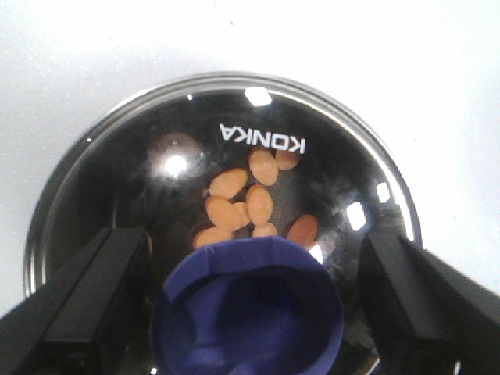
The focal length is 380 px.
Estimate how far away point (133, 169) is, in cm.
22.7
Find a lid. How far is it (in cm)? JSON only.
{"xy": [221, 156], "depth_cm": 23.7}
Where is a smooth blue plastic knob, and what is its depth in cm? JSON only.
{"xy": [248, 306], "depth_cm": 12.6}
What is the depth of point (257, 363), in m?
0.123
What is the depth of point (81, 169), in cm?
15.9
